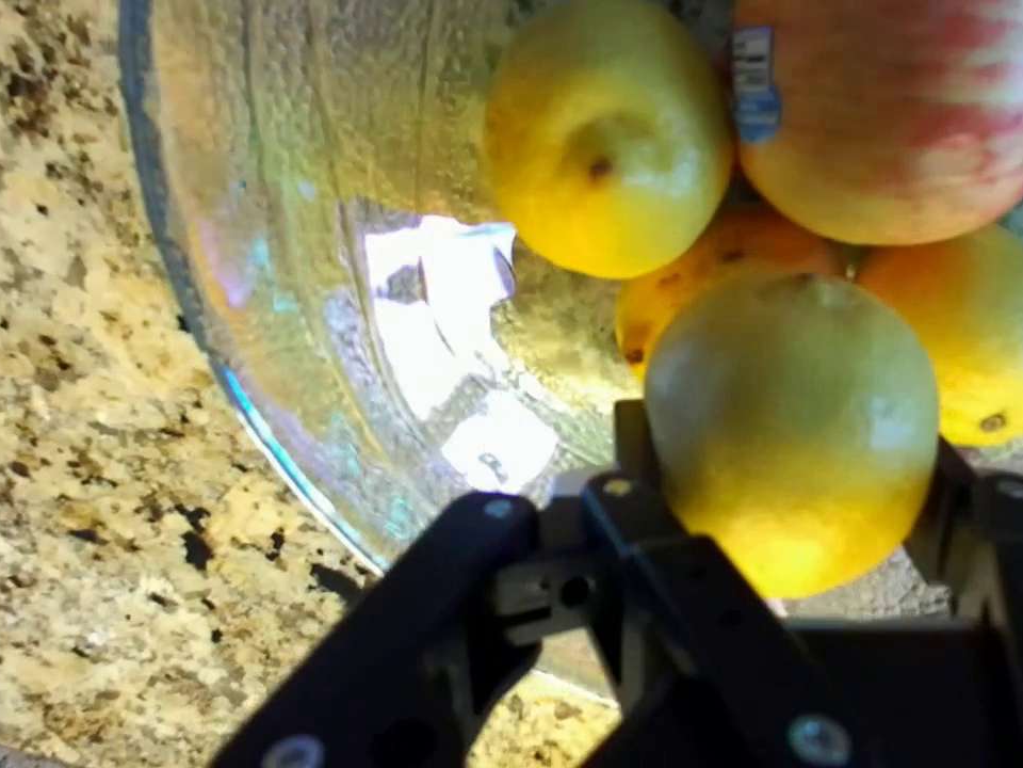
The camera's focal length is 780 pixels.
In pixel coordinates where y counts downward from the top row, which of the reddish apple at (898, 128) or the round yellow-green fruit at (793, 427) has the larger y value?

the round yellow-green fruit

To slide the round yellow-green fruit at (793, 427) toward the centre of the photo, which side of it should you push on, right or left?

right

